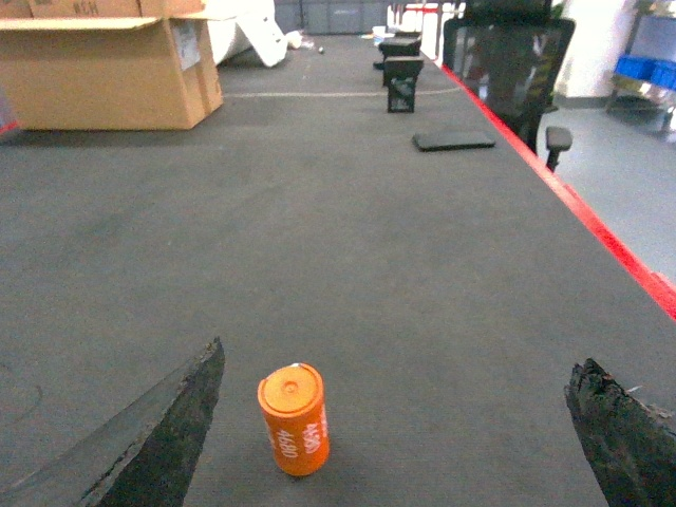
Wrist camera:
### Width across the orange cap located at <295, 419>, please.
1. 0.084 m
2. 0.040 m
2.

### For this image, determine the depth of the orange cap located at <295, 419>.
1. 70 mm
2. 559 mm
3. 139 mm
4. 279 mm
4.

